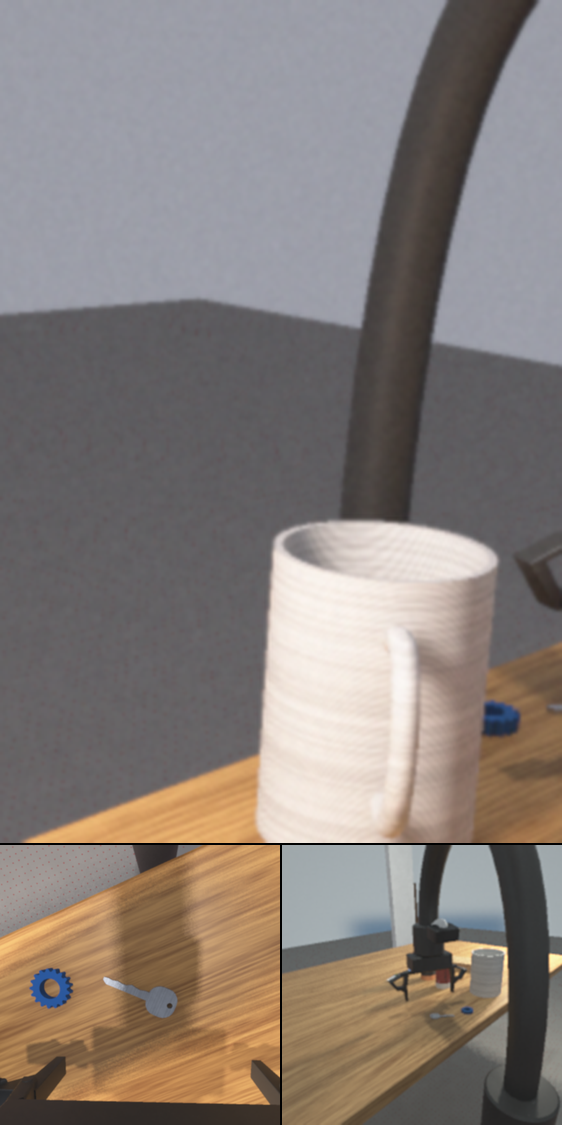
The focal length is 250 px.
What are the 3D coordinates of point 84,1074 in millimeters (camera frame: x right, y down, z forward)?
(-41, 67, 191)

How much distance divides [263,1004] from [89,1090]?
0.14 metres

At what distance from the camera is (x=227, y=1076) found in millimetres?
183

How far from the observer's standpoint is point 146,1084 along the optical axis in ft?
0.62

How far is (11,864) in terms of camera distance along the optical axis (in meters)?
0.81

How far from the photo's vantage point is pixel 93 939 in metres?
0.18

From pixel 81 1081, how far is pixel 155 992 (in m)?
0.09

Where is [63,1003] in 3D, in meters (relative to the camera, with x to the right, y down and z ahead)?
(-0.052, 0.013, 0.178)

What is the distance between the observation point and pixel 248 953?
6.65 inches

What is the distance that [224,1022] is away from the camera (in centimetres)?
17.7

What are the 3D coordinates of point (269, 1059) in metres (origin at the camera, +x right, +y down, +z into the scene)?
(0.094, 0.054, 0.178)

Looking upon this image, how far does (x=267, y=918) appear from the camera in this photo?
165 millimetres

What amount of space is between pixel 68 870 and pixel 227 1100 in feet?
2.63

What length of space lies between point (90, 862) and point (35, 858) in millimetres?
169

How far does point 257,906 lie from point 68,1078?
18.1cm

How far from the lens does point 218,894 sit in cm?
16.5

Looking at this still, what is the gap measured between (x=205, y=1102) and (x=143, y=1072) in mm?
52

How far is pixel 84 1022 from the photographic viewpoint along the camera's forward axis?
0.18m
